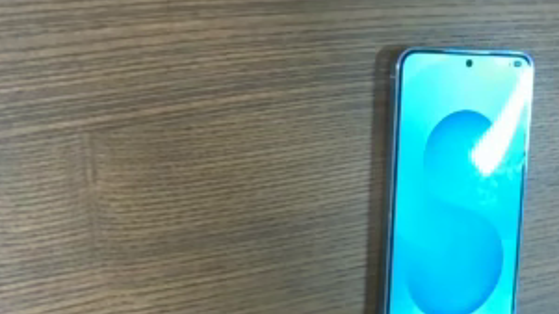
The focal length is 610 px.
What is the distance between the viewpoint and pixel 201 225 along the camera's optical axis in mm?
236

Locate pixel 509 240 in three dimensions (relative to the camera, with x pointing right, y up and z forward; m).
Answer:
(0.106, -0.038, 0.277)

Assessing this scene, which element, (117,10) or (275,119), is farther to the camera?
(275,119)

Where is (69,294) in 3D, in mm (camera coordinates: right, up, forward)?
(-76, -50, 222)

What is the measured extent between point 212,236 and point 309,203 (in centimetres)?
4.2

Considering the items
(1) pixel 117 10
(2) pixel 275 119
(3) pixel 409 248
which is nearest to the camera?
(1) pixel 117 10

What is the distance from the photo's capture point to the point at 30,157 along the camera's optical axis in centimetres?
21.1

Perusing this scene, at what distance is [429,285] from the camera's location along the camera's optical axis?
0.874 ft

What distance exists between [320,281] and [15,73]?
0.472 ft

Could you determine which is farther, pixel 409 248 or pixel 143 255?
pixel 409 248

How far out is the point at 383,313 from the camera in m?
0.263

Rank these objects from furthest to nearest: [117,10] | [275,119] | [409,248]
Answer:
[409,248] → [275,119] → [117,10]

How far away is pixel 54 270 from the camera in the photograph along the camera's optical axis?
0.219 meters

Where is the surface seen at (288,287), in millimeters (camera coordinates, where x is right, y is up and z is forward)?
(4, -54, 252)

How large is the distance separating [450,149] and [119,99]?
0.139 m

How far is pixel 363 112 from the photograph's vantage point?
9.95 inches

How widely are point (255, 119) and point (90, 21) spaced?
7.1 cm

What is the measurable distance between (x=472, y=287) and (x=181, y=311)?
0.131 m

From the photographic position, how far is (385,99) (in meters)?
0.255

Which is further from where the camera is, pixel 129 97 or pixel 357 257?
pixel 357 257

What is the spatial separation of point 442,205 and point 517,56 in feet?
0.243

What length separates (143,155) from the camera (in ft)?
0.736

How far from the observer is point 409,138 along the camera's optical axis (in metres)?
0.253
